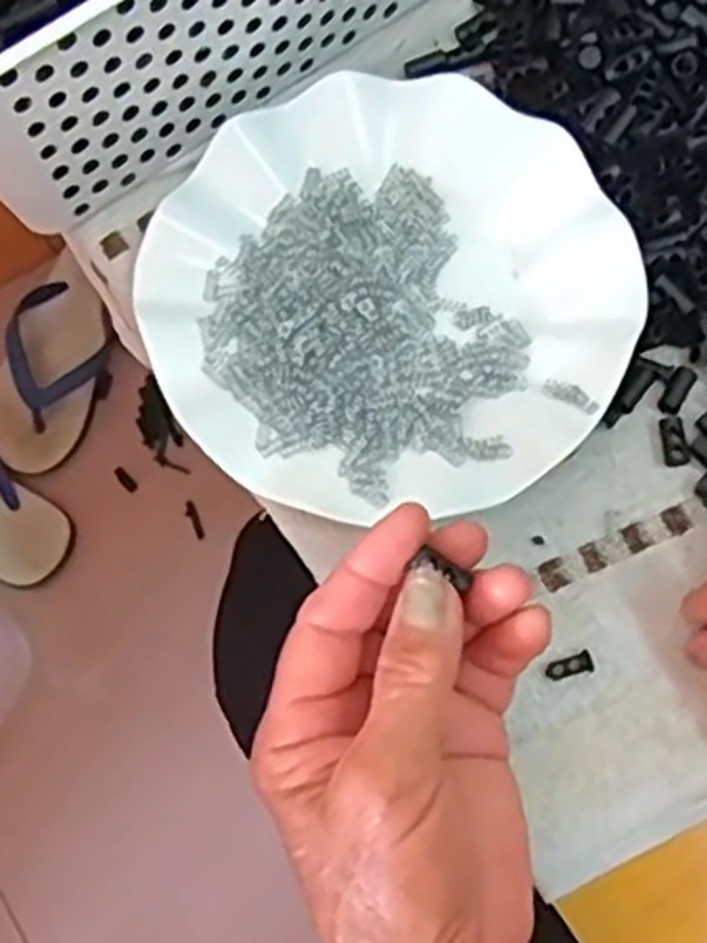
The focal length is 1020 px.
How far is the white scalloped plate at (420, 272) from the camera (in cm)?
39.8
